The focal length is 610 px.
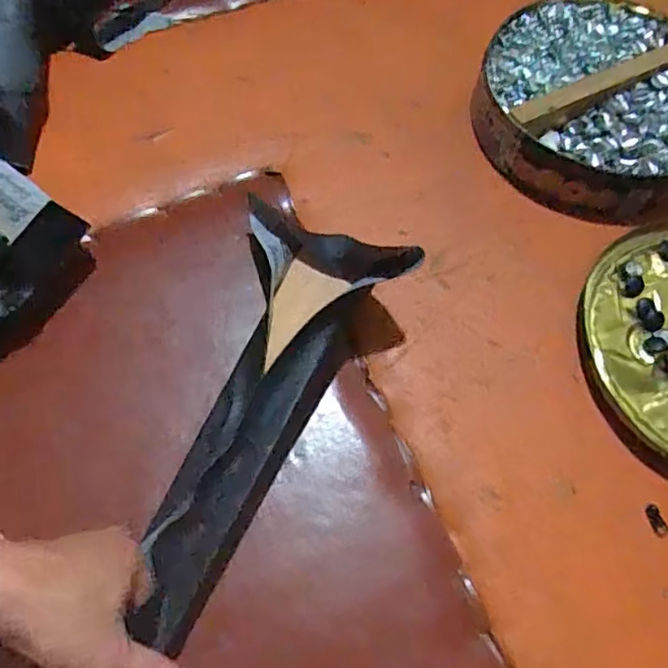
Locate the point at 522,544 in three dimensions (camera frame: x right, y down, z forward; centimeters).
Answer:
(15.2, 16.8, 50.1)

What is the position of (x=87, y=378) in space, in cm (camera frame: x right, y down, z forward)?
(-21.6, 3.8, 53.9)

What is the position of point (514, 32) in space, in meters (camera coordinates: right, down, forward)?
(0.197, -0.329, 0.642)

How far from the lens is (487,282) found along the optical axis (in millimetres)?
582

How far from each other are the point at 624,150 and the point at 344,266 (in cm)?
31.5

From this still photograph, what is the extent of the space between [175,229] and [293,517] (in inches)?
11.74

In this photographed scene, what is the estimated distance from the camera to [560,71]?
63.7 cm

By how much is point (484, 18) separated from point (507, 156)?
0.645 feet

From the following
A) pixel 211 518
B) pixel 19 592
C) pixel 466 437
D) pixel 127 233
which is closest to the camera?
pixel 19 592

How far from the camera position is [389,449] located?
528 mm

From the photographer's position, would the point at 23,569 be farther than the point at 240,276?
No

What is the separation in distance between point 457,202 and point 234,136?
25.4cm

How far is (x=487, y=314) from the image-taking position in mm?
568

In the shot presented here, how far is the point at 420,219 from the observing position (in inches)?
24.14

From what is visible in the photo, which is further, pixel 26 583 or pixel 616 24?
pixel 616 24

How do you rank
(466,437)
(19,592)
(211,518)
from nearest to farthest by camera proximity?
(19,592) → (211,518) → (466,437)

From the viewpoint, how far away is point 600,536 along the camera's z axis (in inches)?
19.80

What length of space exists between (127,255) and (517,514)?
1.399 feet

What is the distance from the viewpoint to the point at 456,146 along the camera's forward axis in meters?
0.627

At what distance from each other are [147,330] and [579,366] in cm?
39.5

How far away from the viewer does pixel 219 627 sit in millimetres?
469

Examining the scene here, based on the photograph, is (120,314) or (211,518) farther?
(120,314)

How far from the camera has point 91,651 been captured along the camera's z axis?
0.354m
